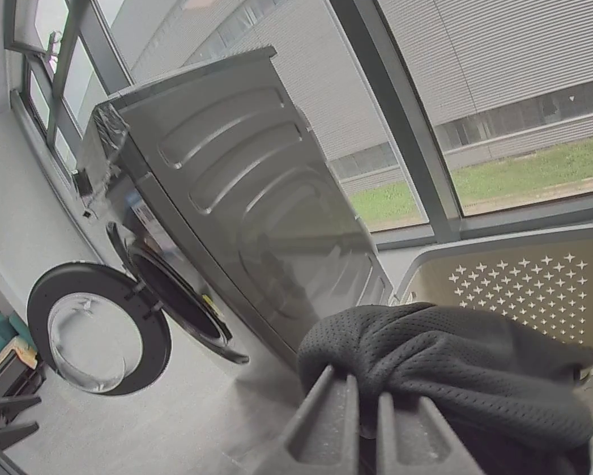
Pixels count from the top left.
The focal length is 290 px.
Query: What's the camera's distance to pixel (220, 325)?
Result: about 0.619 m
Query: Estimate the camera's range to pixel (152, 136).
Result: about 0.407 m
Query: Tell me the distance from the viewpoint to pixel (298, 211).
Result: about 0.598 m
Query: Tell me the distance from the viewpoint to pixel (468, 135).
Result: about 0.808 m
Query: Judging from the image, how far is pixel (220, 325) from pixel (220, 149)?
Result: about 0.355 m
